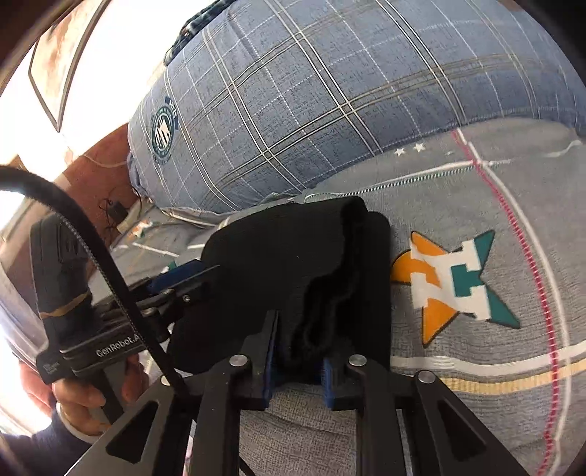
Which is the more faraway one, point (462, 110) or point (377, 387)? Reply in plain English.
It would be point (462, 110).

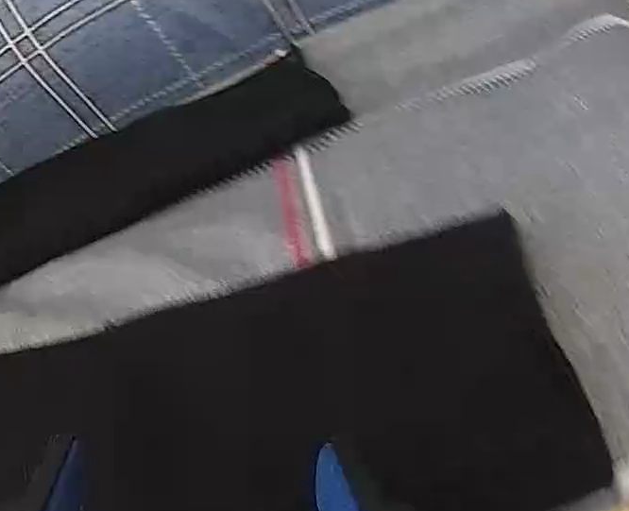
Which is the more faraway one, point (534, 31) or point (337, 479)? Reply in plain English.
It would be point (534, 31).

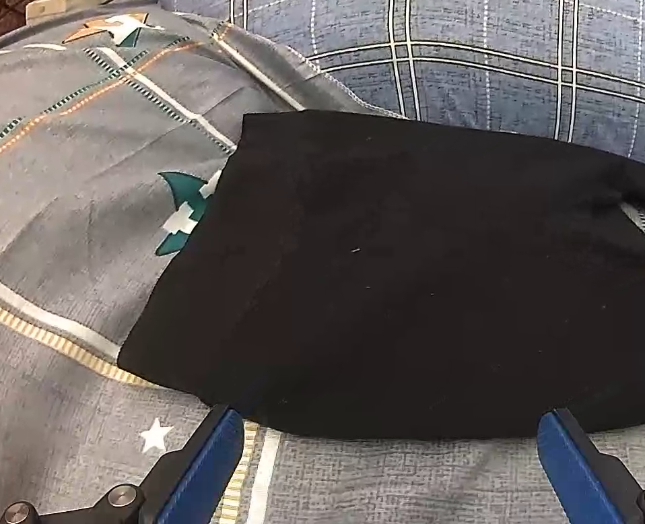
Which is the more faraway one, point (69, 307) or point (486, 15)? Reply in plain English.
It would be point (486, 15).

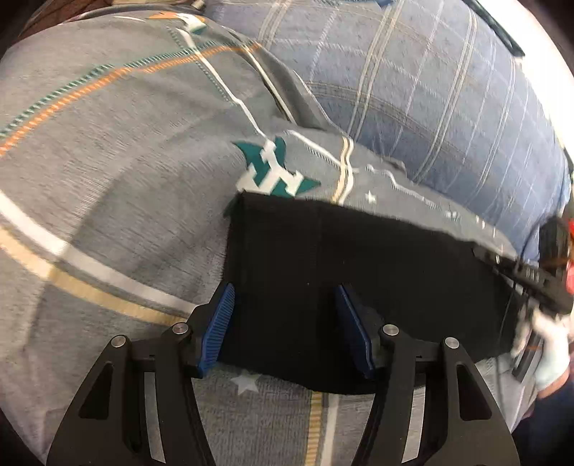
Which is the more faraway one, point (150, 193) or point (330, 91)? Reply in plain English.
It would be point (330, 91).

